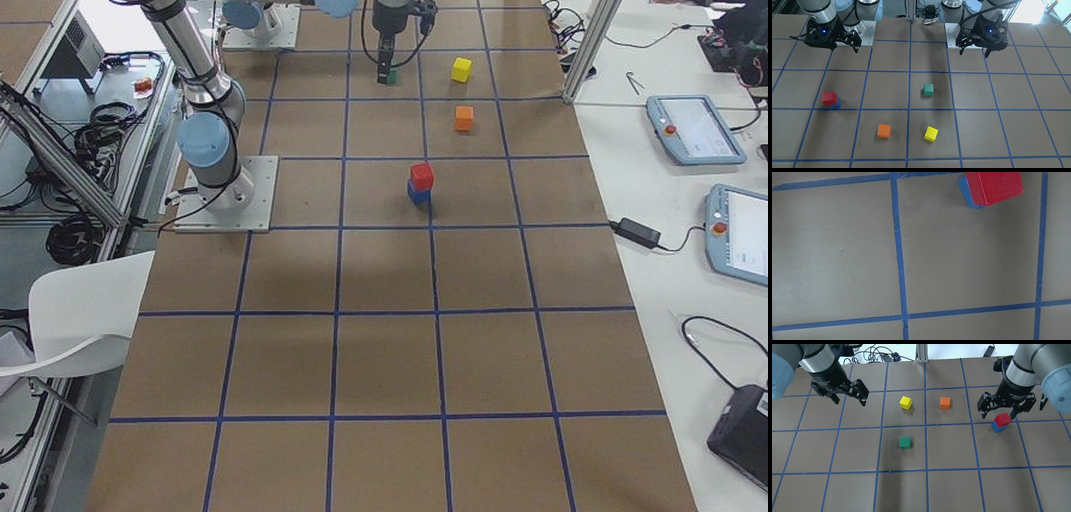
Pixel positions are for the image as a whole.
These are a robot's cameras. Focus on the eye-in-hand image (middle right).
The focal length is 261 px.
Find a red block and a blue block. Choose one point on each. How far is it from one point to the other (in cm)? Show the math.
Red block: at (995, 178), depth ≈ 32.1 cm
Blue block: at (965, 191), depth ≈ 39.0 cm
Difference in the image plane ≈ 1.8 cm
Depth difference = 39.0 - 32.1 = 6.9 cm
Distance = √(difference in the image plane² + depth difference²) = √(1.8² + 6.9²) = 7.1 cm
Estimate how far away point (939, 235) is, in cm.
42.9
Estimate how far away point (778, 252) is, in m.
0.434
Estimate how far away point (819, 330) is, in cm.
47.0
